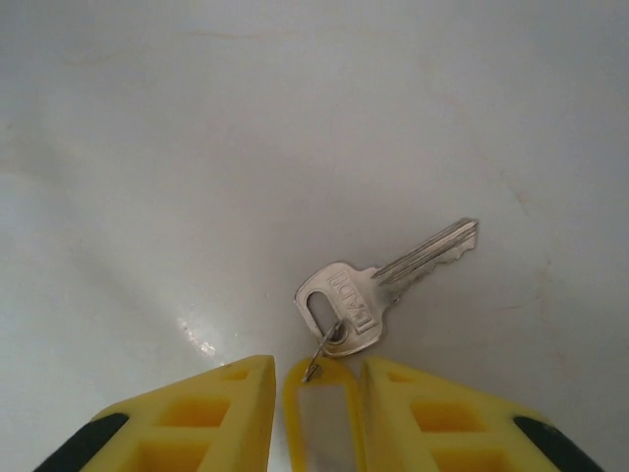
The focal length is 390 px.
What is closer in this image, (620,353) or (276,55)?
(620,353)

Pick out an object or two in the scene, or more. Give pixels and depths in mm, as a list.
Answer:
- yellow plastic tag (323, 422): 106 mm

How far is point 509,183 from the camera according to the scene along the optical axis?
10.0 cm

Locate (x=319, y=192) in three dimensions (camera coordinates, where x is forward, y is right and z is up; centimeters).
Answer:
(11.2, 0.2, 1.3)

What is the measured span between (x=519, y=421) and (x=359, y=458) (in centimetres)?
5.3

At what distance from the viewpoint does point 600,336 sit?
92 mm

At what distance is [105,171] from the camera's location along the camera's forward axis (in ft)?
0.433

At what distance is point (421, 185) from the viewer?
106mm

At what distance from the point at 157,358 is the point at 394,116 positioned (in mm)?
103

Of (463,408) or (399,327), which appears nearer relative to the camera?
(463,408)

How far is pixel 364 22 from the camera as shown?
4.48 inches

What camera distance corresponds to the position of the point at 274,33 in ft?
0.396

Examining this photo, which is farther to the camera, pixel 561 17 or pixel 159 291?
pixel 159 291

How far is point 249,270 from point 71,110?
0.299 feet

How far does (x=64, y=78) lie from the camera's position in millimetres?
140

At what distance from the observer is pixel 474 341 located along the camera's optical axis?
0.324 feet

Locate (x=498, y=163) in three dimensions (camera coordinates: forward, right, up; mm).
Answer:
(101, 49, 19)
